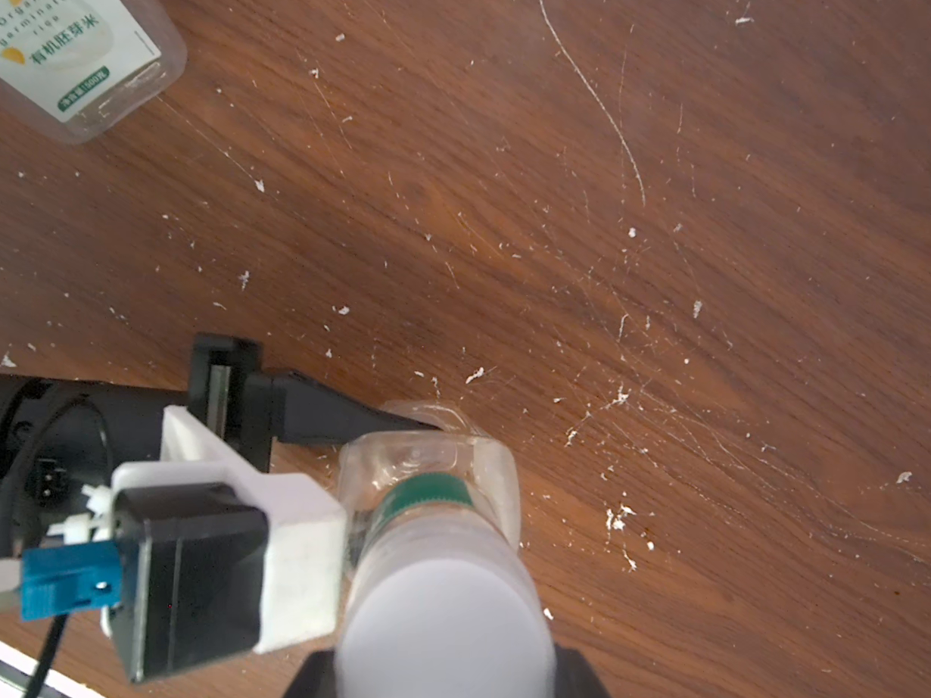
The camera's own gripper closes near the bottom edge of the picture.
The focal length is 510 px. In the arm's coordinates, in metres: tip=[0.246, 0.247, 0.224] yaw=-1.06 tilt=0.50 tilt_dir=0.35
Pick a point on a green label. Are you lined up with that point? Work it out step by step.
Green label: at (97, 77)
Where the gripper would land: (425, 678)
Offset right in the picture ≈ -0.147 m
Offset up in the picture ≈ 0.195 m
Picture right, in the arm's axes = (cos(yaw), sin(yaw)) = (cos(-1.06), sin(-1.06)) = (0.489, -0.872)
Picture up, in the arm's axes = (-sin(yaw), cos(yaw)) = (0.872, 0.489)
Move = offset right × picture right + offset up × picture up = -0.147 × (0.489, -0.872) + 0.195 × (0.872, 0.489) = (0.098, 0.224) m
New position = tip + move = (0.246, 0.247) + (0.098, 0.224) = (0.344, 0.471) m
Distance to move = √(0.098² + 0.224²) = 0.244 m
Lined up (within 0.02 m)? 0.244 ≥ 0.02, so no
